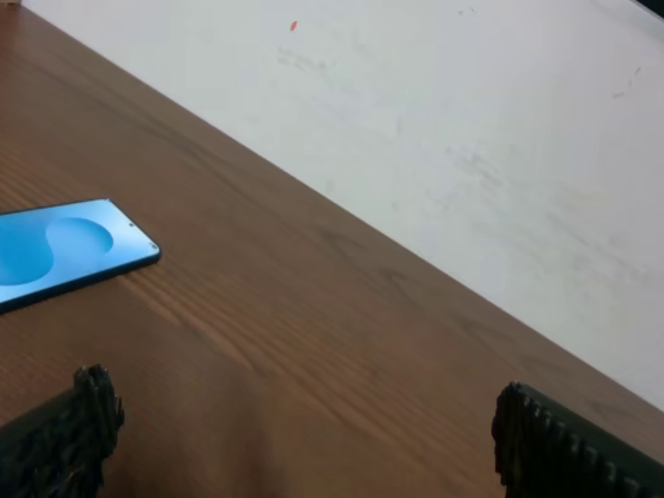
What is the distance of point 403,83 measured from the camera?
54.6 centimetres

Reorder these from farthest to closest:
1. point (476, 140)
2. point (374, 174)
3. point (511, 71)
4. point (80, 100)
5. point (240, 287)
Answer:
point (374, 174)
point (476, 140)
point (511, 71)
point (80, 100)
point (240, 287)

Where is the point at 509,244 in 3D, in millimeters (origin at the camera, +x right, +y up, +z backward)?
(234, 6, -607)

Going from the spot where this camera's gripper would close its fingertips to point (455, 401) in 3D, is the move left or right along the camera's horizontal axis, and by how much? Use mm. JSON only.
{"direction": "right", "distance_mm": 120}

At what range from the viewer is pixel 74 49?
1.868 ft

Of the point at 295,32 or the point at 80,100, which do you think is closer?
the point at 80,100

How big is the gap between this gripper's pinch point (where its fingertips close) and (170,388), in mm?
208

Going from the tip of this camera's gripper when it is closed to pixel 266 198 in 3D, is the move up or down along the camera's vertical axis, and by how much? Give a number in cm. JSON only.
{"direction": "up", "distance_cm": 9.3}

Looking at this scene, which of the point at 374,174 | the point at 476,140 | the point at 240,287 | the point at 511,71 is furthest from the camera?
the point at 374,174

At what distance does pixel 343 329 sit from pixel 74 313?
0.226 metres

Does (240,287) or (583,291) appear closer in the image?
(240,287)

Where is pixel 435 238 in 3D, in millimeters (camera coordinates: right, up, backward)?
(140, 14, -622)

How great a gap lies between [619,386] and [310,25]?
0.644m

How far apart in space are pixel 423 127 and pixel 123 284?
40.1cm

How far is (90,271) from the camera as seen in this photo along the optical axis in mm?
298

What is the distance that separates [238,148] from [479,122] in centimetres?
30.6

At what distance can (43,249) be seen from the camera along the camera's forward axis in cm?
28.9

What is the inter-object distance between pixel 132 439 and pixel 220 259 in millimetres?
185

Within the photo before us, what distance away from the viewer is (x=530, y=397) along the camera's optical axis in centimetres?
8.7

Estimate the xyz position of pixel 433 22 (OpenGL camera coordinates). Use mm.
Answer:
(115, 256, -513)

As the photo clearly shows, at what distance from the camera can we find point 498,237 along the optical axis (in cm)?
60.5

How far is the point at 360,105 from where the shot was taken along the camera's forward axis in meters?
0.565

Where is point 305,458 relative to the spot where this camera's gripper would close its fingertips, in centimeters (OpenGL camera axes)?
(-1.1, -10.0, -19.1)

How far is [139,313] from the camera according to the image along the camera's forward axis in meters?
0.303

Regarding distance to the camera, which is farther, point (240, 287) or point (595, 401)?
point (595, 401)

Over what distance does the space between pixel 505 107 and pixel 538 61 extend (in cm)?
5.7

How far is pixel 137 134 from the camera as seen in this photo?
48.6 cm
